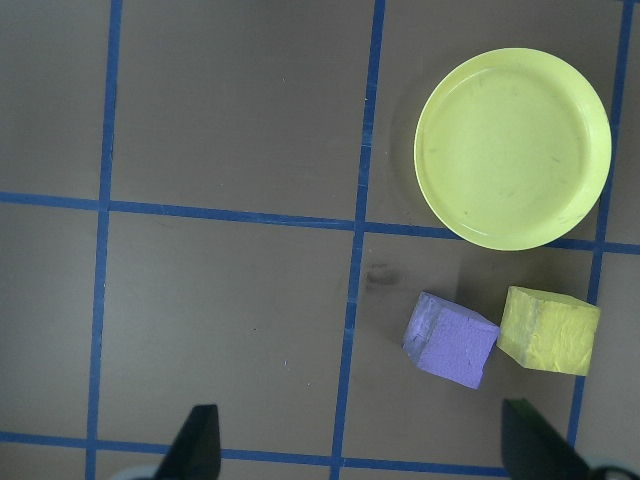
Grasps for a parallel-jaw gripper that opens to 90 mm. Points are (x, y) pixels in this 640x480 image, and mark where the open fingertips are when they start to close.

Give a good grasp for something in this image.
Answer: [[431, 378], [464, 296]]

